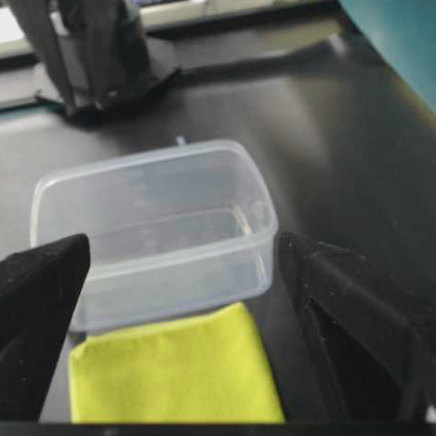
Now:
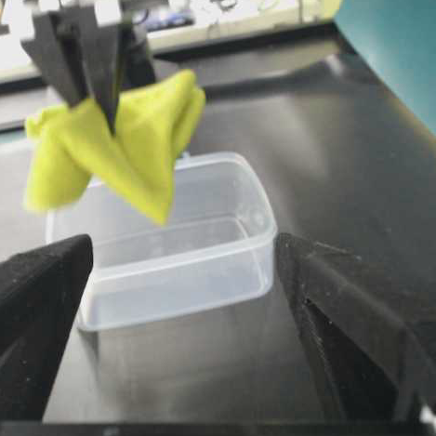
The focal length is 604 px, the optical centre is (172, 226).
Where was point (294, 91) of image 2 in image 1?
[294, 73]
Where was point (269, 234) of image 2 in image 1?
[269, 231]
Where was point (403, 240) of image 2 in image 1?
[410, 235]
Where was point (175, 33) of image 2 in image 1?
[169, 8]
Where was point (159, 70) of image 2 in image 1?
[152, 49]
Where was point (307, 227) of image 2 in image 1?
[308, 219]
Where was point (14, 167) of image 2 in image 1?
out of view
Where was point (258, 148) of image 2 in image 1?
[257, 133]
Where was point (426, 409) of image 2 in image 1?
on the gripper
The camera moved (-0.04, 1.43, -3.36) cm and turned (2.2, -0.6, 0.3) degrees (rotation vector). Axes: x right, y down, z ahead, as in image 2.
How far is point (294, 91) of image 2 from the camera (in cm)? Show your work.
In image 1: (294, 73)
Lens distortion: small
Corrected for the turn = (294, 73) rotated by (-2.2, 0.6, -0.3) degrees = (299, 97)
Parallax in y = 97 − 91 = 6 px, too small to triangulate
Depth ≈ 78.9 cm
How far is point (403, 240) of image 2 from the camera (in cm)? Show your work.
In image 1: (410, 235)
Lens distortion: small
Corrected for the turn = (410, 235) rotated by (-2.2, 0.6, -0.3) degrees = (418, 257)
Parallax in y = 257 − 240 = 17 px
Pixels from centre = 257 − 226 = 31 px
Depth = (focal length × move down − pixels from centre × move ahead) ÷ parallax = (604 × 1.43 − 31 × (-3.36)) ÷ 17 = (863.72 − (-104.16)) ÷ 17 = 967.88 ÷ 17 = 56.9 cm
